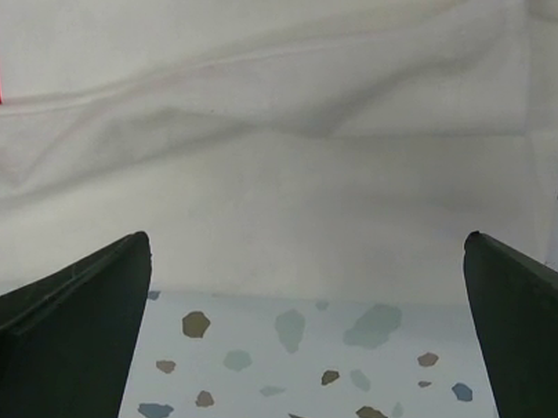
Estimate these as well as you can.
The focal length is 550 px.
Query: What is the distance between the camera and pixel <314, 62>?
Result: 18.7 centimeters
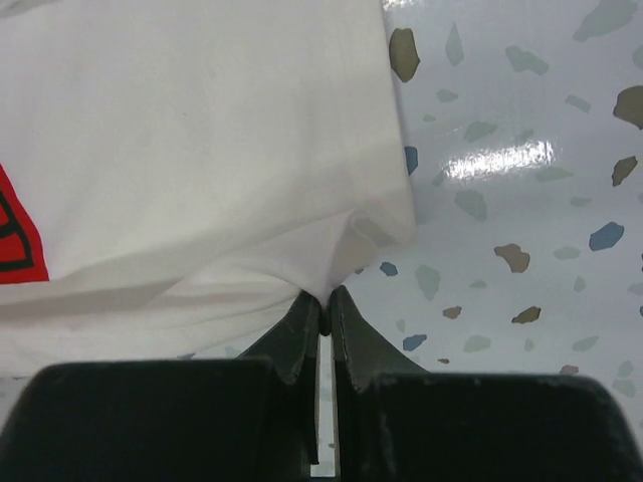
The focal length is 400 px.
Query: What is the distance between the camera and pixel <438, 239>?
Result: 19.6 centimeters
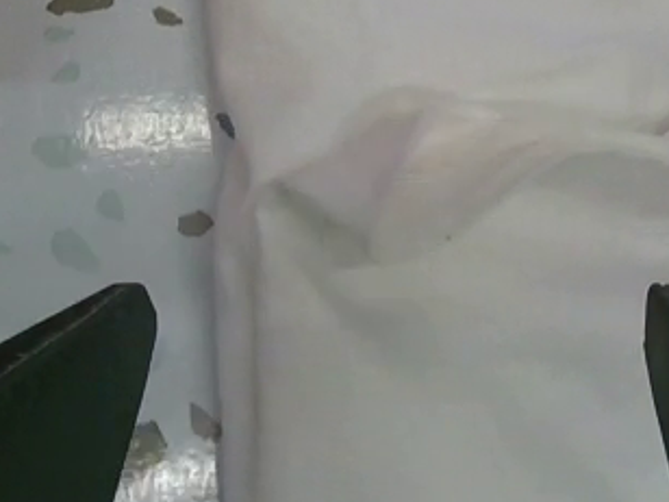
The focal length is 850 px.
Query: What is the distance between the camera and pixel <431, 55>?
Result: 27.9 centimeters
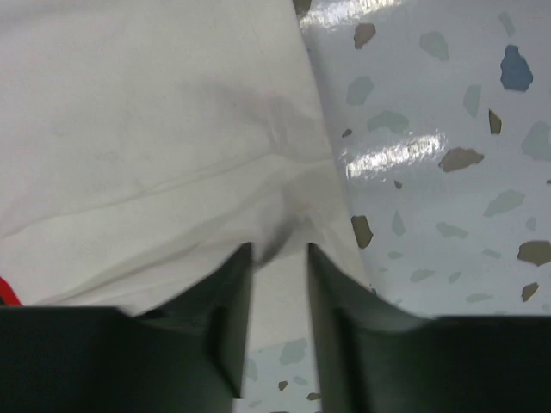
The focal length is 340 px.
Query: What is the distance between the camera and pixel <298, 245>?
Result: 19.2 centimeters
